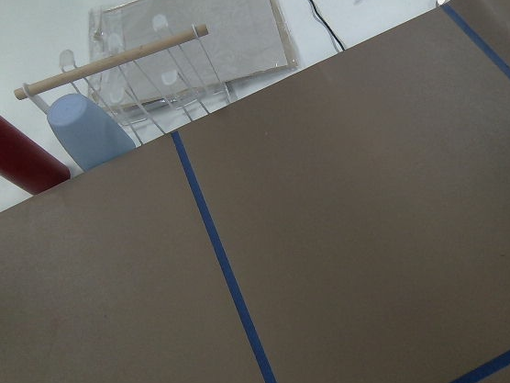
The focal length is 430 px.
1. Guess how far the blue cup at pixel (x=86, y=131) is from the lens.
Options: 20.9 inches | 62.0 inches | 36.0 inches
20.9 inches
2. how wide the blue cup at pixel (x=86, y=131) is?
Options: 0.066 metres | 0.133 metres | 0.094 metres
0.094 metres
